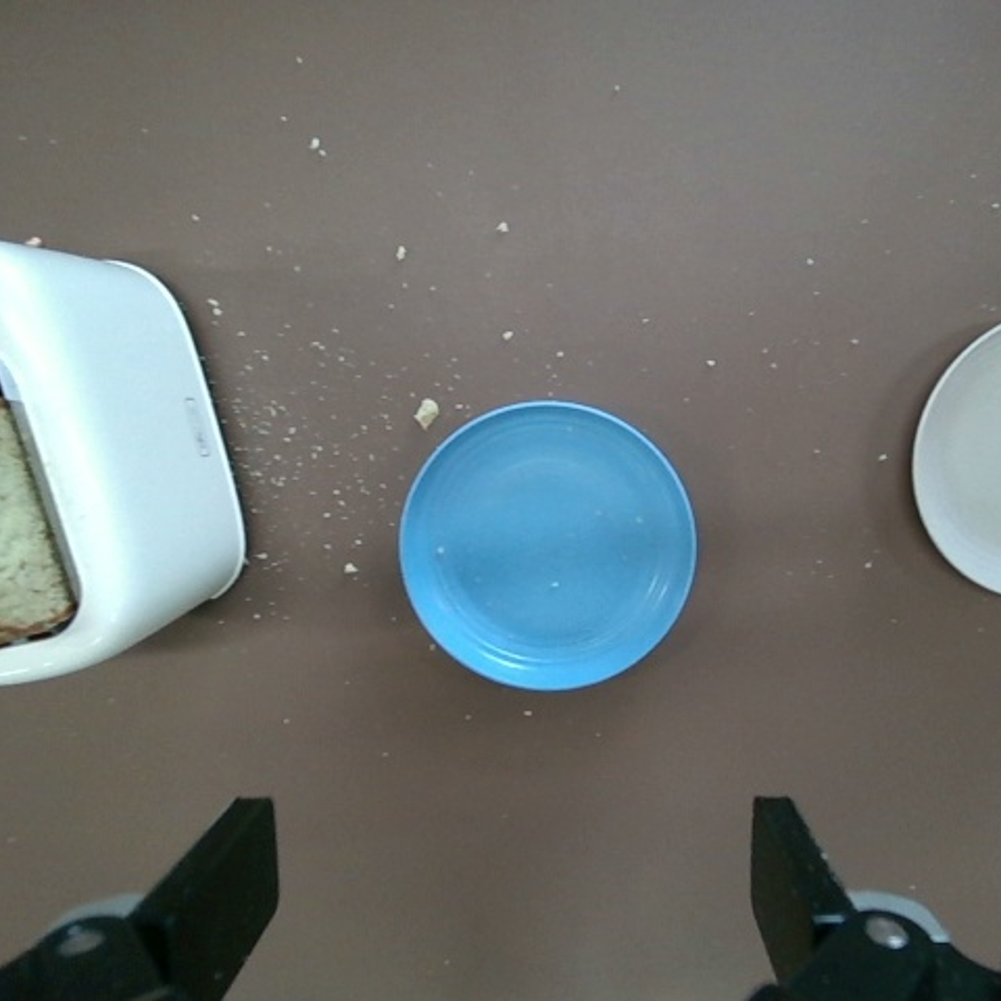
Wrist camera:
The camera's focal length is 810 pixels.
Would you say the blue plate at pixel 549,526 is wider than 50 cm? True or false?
False
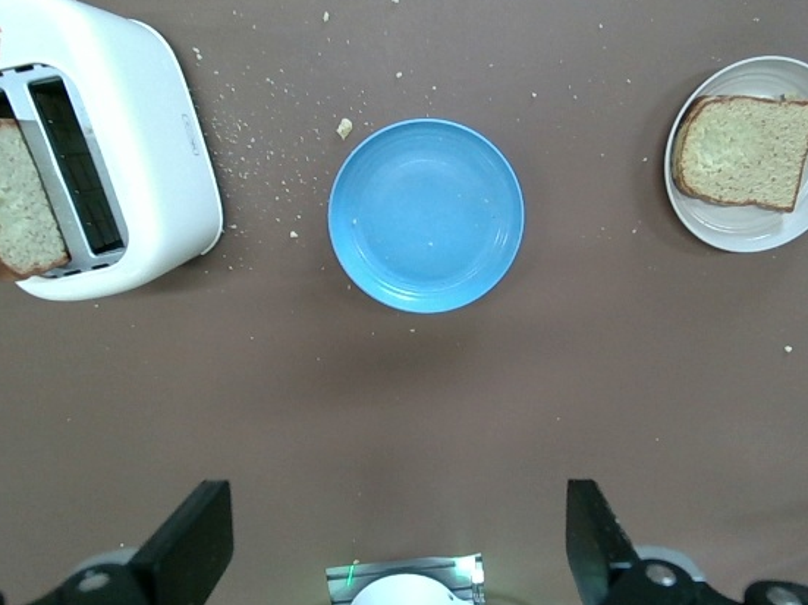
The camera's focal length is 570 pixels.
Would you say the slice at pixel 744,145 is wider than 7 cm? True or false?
True
